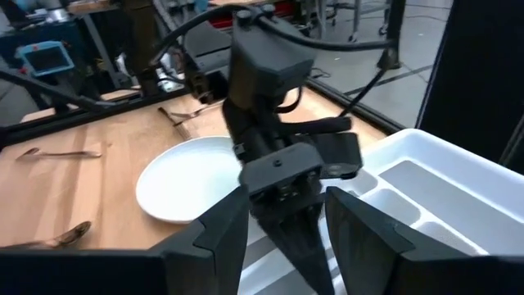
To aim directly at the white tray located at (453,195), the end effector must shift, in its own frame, down.
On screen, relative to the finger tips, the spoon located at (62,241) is lower.
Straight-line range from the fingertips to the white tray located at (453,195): 34.7 centimetres.
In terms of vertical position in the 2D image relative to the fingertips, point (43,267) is further down.
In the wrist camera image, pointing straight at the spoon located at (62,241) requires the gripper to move down.
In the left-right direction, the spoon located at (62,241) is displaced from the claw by 28.6 centimetres to the left.
